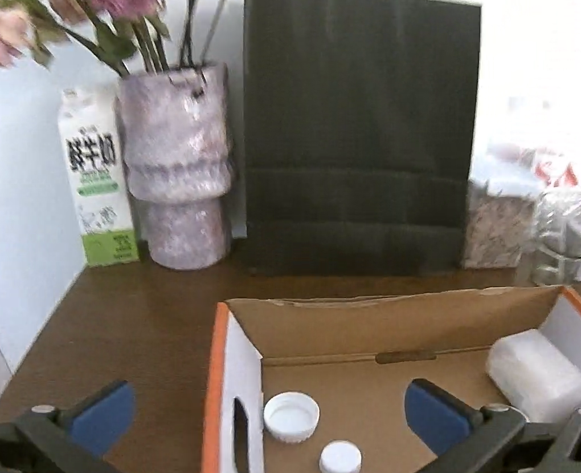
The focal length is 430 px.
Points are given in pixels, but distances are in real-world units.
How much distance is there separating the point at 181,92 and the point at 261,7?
0.12 m

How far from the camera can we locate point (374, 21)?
407 mm

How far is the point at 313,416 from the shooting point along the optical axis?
30.1 centimetres

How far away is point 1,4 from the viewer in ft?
0.94

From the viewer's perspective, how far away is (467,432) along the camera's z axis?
90 mm

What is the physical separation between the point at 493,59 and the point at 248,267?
0.44 m

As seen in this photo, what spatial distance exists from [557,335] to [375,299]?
7.87 inches

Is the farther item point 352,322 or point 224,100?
point 224,100

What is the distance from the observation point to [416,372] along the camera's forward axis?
0.36 metres

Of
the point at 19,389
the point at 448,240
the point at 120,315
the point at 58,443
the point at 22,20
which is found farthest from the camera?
the point at 448,240

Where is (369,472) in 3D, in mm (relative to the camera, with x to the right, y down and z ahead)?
(59, 168, 270)

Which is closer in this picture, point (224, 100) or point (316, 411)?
point (316, 411)

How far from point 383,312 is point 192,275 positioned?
25.8 cm

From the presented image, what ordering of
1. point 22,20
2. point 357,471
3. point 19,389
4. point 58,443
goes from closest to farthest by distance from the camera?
point 58,443, point 357,471, point 22,20, point 19,389

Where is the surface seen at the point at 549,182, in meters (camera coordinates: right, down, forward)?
(0.364, -0.084, 0.517)

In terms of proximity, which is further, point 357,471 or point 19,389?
point 19,389

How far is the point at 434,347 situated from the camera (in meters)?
0.38

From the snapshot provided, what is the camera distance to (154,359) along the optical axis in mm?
379

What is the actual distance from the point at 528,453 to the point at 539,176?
1.772 ft

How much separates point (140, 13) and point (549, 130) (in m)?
0.54

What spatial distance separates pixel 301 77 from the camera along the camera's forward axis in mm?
432

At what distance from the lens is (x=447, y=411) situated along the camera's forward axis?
103 millimetres

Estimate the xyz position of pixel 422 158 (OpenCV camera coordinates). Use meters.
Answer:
(0.148, -0.089, 0.459)
